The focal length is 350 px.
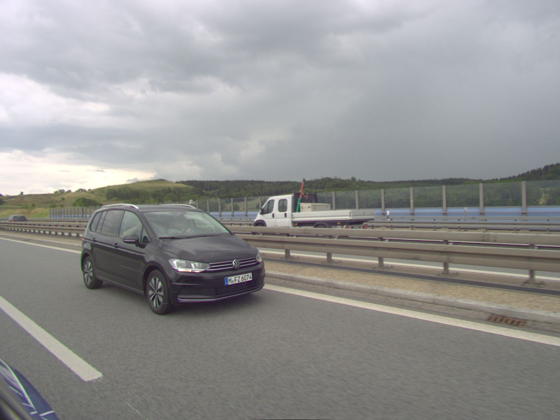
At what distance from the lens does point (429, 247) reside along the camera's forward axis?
616 cm

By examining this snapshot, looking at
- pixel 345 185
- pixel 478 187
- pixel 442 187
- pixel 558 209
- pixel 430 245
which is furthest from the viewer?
pixel 442 187

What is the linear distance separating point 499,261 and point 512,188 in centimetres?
1541

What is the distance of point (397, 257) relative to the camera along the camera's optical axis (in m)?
6.57

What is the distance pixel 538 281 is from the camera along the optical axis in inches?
214

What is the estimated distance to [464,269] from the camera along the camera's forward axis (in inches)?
294

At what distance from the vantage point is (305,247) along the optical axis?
26.9 ft

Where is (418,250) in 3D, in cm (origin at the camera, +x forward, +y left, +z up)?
(631, -259, -72)

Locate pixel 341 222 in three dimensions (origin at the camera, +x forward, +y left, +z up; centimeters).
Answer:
(1496, -274, -51)

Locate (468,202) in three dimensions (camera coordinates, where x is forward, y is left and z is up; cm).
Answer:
(1935, -1080, 39)

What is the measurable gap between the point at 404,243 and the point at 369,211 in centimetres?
926

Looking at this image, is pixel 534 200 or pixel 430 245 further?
pixel 534 200

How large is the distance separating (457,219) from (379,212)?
25.2ft

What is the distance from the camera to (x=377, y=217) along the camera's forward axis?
13768 millimetres

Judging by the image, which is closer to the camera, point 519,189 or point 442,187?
point 519,189

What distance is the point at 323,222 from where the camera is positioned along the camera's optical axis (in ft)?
51.3

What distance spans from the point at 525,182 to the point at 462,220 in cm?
353

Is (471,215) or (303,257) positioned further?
(471,215)

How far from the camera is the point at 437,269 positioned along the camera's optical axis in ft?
24.4

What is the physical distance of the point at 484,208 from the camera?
18820 mm

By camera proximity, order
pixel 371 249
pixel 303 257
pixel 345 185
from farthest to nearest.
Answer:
pixel 345 185
pixel 303 257
pixel 371 249

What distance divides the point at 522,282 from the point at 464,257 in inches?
39.3

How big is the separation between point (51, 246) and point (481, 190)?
23109 mm
